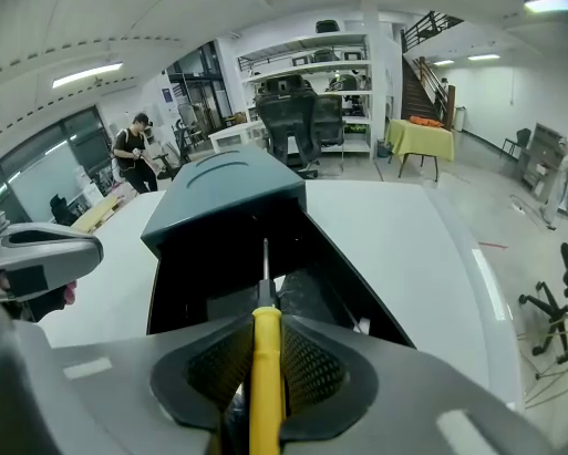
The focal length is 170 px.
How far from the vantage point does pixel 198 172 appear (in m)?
0.218

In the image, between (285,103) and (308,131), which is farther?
(308,131)

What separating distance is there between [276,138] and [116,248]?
1555 mm

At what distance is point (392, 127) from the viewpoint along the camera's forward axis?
1.905m

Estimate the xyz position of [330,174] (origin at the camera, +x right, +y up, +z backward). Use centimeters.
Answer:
(62.1, 70.8, -216.9)

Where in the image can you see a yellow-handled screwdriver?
(265,391)

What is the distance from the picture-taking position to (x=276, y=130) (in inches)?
55.84

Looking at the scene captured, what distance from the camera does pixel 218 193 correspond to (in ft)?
0.478

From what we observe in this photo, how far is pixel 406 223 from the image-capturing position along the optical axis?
18.9 centimetres

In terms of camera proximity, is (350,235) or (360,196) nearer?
(350,235)

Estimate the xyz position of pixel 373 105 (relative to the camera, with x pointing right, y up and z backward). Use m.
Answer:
(1.440, 1.928, -2.201)

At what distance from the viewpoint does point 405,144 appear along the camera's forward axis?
5.234 feet

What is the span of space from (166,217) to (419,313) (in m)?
0.230

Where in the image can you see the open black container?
[215,271]

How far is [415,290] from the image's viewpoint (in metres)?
0.125

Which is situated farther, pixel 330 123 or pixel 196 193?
pixel 330 123

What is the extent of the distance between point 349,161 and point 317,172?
0.775 m

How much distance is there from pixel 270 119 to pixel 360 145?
6.256ft

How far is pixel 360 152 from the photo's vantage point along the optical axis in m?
2.740
